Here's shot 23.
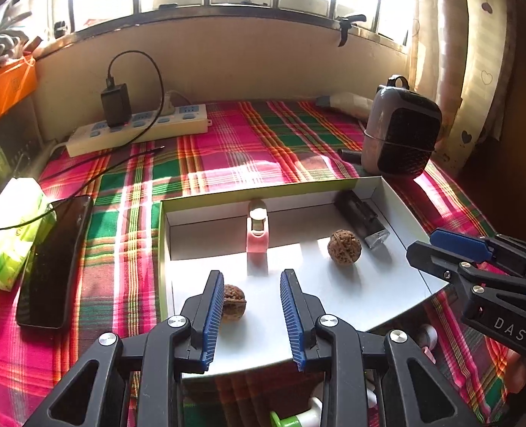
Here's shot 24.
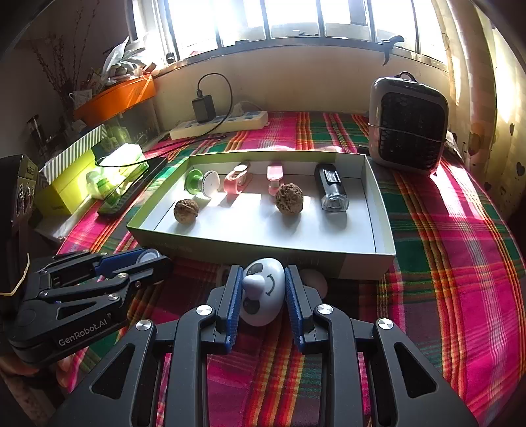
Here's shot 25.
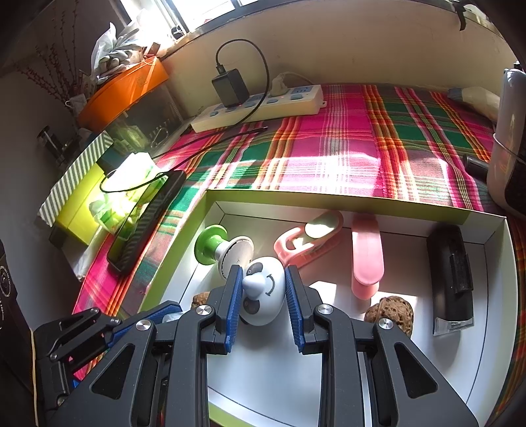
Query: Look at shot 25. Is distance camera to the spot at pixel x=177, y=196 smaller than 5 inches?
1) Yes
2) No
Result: 2)
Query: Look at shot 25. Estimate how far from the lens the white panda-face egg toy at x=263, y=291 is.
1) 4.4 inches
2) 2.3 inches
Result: 1)
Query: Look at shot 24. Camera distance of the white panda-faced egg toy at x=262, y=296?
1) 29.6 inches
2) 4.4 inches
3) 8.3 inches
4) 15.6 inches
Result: 2)
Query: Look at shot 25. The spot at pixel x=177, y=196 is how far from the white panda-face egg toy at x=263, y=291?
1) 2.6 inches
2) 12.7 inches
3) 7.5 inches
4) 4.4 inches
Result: 3)
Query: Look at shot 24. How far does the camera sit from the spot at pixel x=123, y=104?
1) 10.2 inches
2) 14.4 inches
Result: 2)
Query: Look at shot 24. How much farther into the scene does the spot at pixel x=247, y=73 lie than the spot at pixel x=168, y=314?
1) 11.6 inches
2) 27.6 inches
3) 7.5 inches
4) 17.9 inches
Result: 1)
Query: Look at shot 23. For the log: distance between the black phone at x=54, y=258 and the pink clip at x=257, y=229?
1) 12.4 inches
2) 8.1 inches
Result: 2)
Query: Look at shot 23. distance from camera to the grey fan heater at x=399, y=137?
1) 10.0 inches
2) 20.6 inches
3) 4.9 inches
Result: 1)
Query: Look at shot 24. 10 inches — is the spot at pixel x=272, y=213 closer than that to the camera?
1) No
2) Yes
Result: 2)
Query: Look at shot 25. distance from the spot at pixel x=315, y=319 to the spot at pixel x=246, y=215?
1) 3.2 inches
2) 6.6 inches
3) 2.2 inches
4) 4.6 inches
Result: 4)
